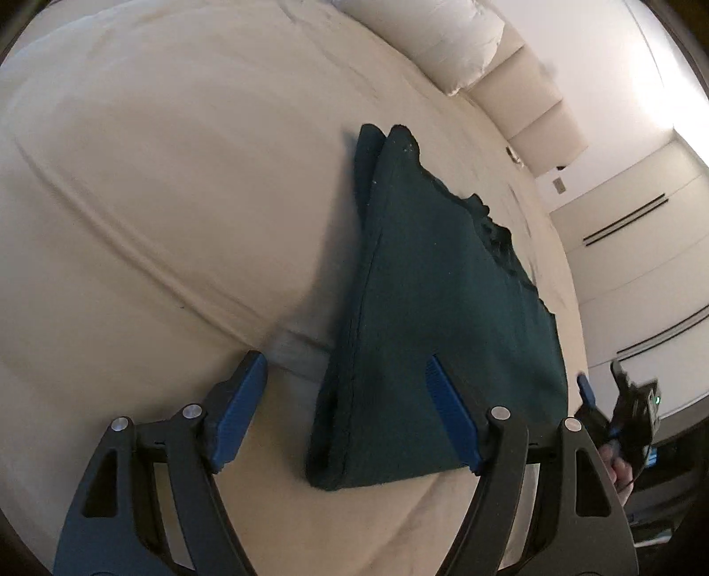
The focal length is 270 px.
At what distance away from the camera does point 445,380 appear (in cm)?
9.8

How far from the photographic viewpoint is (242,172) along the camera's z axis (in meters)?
0.128

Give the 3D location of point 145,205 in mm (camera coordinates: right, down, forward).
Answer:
(-86, -35, 90)

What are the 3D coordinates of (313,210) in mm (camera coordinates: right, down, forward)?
(-19, -44, 150)

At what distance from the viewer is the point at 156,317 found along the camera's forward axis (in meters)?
0.081

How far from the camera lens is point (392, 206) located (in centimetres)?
18.8

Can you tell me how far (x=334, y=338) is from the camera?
0.128 m

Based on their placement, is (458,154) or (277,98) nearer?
(277,98)

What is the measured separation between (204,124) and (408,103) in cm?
38.7

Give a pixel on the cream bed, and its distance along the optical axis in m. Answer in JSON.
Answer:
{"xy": [177, 199], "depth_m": 0.100}

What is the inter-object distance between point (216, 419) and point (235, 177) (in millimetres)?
112

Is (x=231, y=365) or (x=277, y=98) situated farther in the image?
(x=277, y=98)

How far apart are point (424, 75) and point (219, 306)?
3.352 feet

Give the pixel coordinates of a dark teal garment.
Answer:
(443, 310)

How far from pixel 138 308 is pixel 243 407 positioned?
52 mm

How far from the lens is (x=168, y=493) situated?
0.063 metres

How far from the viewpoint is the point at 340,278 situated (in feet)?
0.470

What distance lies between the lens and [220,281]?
0.335 feet

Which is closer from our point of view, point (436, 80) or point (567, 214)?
point (436, 80)

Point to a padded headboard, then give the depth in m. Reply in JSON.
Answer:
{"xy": [531, 115], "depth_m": 1.395}
